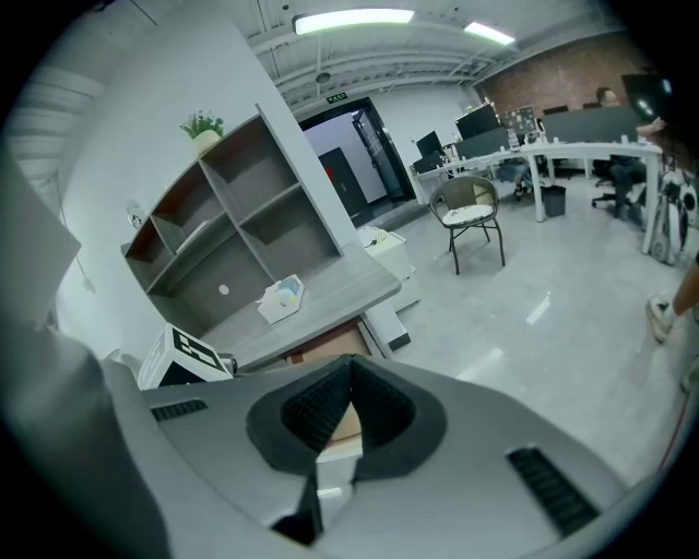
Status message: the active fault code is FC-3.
What is the depth value of point x=497, y=252 (centimeters)? Return JSON.
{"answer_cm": 112}
Looking at this photo, is point x=259, y=229 or point x=492, y=170 farther from where the picture was taken? Return JSON.
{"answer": "point x=492, y=170"}
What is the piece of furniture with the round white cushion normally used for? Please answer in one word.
Sitting
Report the depth value at point x=309, y=215. (in centimeters) Return JSON.
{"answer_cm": 59}
At what distance from the camera does the chair at x=471, y=206 appear (centimeters)? Return JSON.
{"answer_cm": 113}
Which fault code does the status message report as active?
The active fault code is FC-3.
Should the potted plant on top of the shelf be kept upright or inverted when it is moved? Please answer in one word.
Upright
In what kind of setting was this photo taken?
The photo was taken in an indoor office.
